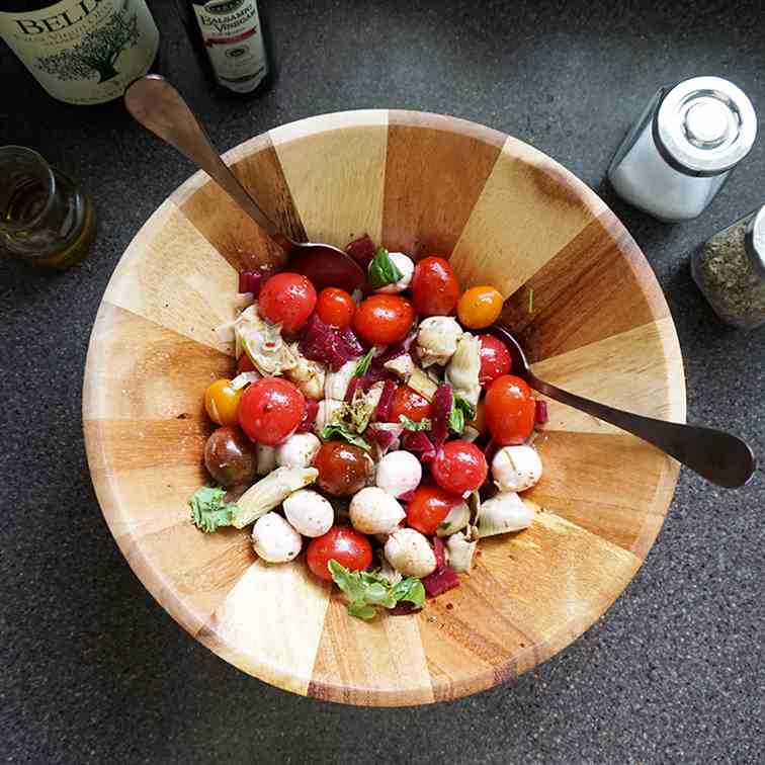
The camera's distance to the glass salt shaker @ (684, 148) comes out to 25.6 inches.
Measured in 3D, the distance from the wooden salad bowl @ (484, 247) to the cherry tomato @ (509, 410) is 3.4 inches.
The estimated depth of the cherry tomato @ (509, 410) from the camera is 24.2 inches.
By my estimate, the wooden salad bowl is 24.9 inches from the camera.
